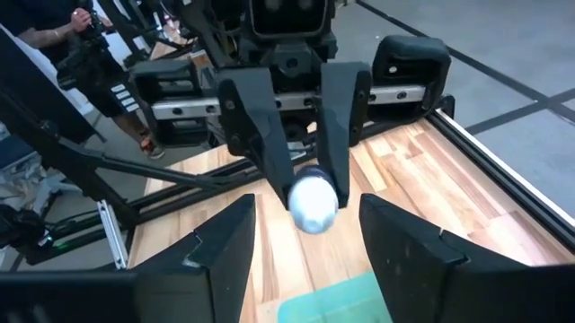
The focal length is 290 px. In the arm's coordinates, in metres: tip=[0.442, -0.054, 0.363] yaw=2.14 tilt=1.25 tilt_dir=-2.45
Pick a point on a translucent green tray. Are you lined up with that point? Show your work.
Translucent green tray: at (348, 301)
Going straight down, the gripper lands at: (313, 208)
Offset right in the image ≈ -0.045 m, ignoring height (the point only appears right of the landing spot because of the viewpoint)
Offset up in the image ≈ 0.118 m, ignoring height (the point only appears below the landing spot because of the viewpoint)
Image right, in the arm's axes = (cos(yaw), sin(yaw)) = (cos(2.14), sin(2.14)) = (-0.539, 0.842)
Image up, in the arm's axes = (-sin(yaw), cos(yaw)) = (-0.842, -0.539)
Move = offset right × image right + offset up × image up = -0.045 × (-0.539, 0.842) + 0.118 × (-0.842, -0.539) = (-0.075, -0.101) m
Goal = tip + move = (0.442, -0.054) + (-0.075, -0.101) = (0.367, -0.155) m
Distance to move = √((-0.075)² + (-0.101)²) = 0.126 m
Lined up (within 0.02 m)? 0.126 ≥ 0.02, so no
